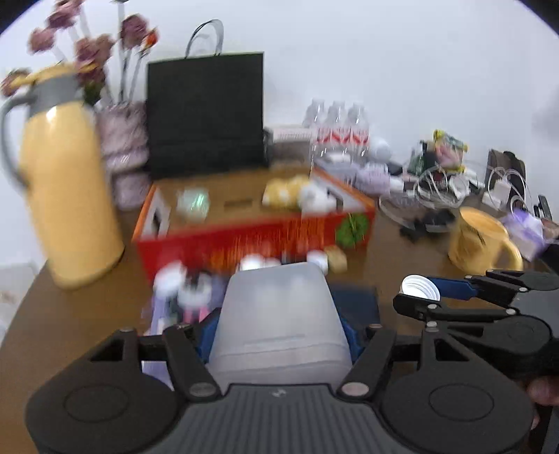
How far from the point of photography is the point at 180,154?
0.490 m

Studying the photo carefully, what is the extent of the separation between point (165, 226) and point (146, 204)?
0.227ft

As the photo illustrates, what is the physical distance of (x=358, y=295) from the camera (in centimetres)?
25.9

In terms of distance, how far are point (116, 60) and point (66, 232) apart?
0.393m

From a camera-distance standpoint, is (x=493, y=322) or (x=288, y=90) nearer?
(x=493, y=322)

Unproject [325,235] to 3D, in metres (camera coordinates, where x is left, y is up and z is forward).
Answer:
(-0.063, 0.023, 0.352)

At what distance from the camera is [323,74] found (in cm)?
55.9

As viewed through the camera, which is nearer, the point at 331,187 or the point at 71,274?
the point at 71,274

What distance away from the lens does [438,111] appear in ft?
2.237

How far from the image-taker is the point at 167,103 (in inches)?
16.80

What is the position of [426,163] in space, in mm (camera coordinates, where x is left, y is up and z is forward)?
(-489, 293, 727)

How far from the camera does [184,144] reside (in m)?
0.483

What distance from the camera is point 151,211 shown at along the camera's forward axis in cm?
35.6

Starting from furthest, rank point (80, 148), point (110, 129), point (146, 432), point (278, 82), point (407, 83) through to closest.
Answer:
point (407, 83)
point (278, 82)
point (110, 129)
point (80, 148)
point (146, 432)

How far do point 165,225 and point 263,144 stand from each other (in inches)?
10.69

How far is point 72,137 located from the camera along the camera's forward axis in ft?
0.732

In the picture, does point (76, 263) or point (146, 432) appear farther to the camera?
point (76, 263)

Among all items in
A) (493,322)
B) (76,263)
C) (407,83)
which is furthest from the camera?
(407,83)

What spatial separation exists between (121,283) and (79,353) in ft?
0.400

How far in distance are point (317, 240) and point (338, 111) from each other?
46.0 cm

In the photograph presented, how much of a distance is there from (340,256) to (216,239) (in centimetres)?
16.6

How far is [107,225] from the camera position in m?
0.317

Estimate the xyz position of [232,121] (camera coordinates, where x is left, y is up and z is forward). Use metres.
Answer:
(0.098, 0.271, 0.483)
